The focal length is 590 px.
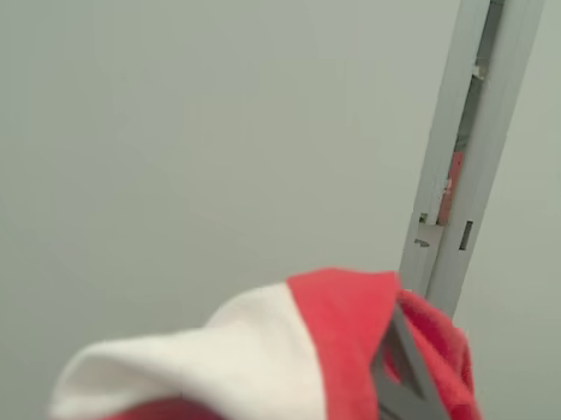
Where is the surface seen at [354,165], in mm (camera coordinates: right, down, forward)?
(81, -47, 634)

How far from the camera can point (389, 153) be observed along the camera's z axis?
0.634 m

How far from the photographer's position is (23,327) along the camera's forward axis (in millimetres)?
634

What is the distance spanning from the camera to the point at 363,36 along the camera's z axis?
59.7 centimetres

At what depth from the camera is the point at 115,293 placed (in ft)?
2.091

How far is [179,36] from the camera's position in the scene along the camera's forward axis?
0.576 m

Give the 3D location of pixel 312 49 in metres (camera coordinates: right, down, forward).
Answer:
(0.034, -0.157, 0.595)

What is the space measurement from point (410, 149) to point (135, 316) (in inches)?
13.71

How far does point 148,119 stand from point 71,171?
91mm

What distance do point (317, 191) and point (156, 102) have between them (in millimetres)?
185

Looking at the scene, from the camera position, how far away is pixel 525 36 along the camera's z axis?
2.007 ft

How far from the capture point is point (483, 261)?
67.7cm

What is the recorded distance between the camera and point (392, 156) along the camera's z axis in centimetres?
63.5

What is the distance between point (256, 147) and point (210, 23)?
0.407 feet

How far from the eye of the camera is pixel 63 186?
603mm

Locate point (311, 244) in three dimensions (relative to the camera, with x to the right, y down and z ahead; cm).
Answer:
(3.6, 3.9, 64.9)
